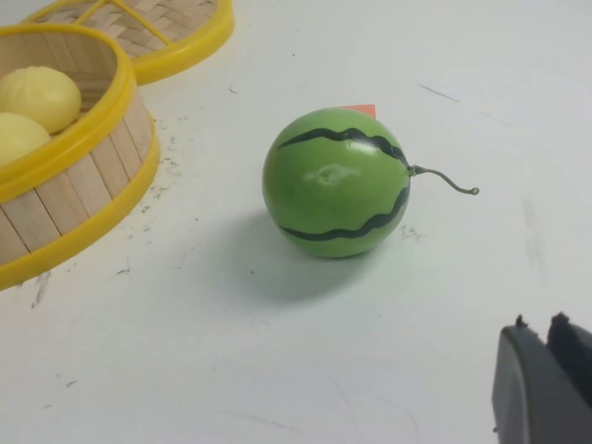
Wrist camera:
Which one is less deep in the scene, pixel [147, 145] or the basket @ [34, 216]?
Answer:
The basket @ [34, 216]
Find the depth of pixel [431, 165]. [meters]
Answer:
Approximately 0.351 m
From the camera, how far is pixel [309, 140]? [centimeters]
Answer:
Approximately 26.0 cm
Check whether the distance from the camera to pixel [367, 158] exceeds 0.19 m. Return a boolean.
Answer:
True
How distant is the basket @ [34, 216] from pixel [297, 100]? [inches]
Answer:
Approximately 8.2 in
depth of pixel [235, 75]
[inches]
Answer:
Approximately 18.8 in
